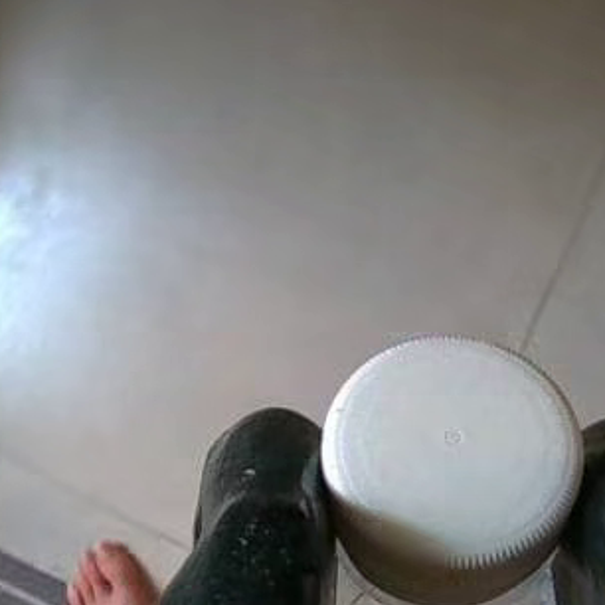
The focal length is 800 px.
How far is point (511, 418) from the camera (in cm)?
8.5
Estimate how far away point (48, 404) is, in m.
0.758
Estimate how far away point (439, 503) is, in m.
0.081
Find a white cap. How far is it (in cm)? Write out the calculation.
Position in the image: (449, 447)
Endpoints: (325, 471), (580, 471)
Size in pixels = 580 − 325 = 255 px
Physical size ≈ 2.6 cm
Distance = focal length × physical size ÷ size in pixels = 800 × 2.6 ÷ 255 = 8.2 cm
